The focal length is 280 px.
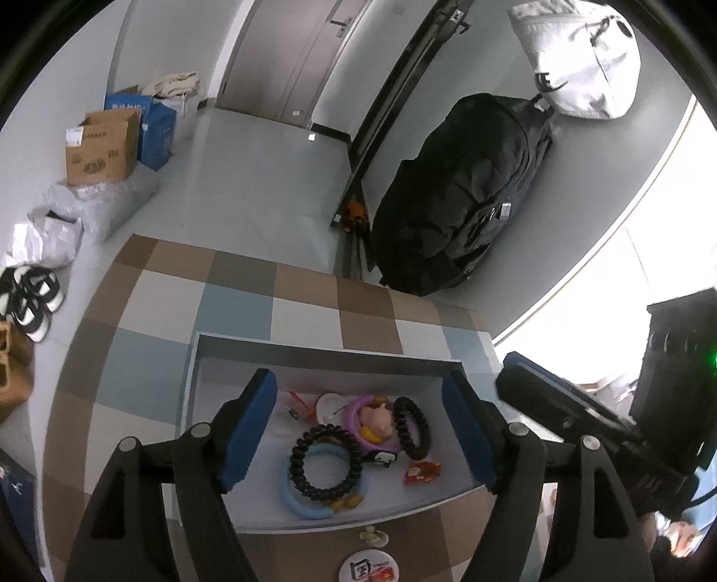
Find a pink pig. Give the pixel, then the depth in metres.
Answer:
[374, 421], 0.176 metres

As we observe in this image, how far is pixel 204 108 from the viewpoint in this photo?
1552 millimetres

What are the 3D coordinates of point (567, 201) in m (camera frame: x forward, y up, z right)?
(0.328, 0.168, 0.339)

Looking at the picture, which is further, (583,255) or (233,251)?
(233,251)

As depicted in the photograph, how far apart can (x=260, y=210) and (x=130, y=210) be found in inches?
20.67

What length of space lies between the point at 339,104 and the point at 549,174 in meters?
2.071

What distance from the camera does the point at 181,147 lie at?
3.360 feet

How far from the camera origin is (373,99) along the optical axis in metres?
1.785

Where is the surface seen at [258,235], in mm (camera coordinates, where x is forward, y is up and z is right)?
(915, 247, -352)

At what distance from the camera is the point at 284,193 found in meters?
1.162

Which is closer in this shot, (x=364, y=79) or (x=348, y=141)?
(x=364, y=79)

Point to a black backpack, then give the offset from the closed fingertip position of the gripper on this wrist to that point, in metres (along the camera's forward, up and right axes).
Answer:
[462,202], offset (0.271, 0.201, 0.169)

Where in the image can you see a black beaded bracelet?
(325,464)

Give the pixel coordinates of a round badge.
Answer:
[368, 571]

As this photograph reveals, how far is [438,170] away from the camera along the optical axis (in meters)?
0.427

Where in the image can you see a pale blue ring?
(308, 511)

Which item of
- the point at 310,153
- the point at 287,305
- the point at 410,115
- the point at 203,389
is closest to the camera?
the point at 203,389

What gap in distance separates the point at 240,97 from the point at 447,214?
223.1cm

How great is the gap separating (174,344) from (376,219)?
53.7 cm

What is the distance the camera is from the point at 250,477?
137 millimetres

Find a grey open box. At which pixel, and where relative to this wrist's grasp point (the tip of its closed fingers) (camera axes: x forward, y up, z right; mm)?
[323, 354], offset (26, 7, -19)

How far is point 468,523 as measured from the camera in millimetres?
165

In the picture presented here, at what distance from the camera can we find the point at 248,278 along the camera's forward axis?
9.46 inches
